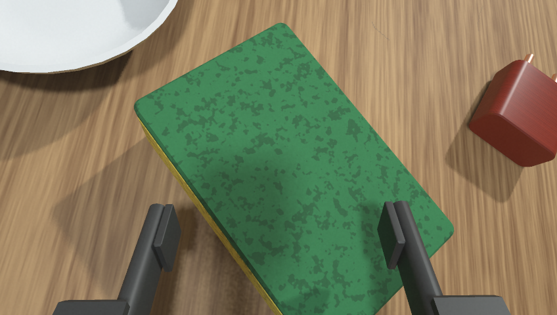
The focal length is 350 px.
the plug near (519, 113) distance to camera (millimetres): 176
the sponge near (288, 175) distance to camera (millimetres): 129
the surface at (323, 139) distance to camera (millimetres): 137
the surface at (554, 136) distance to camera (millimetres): 176
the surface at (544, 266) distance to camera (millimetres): 178
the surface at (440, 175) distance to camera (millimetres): 181
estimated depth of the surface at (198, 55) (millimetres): 175
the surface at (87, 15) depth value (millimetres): 165
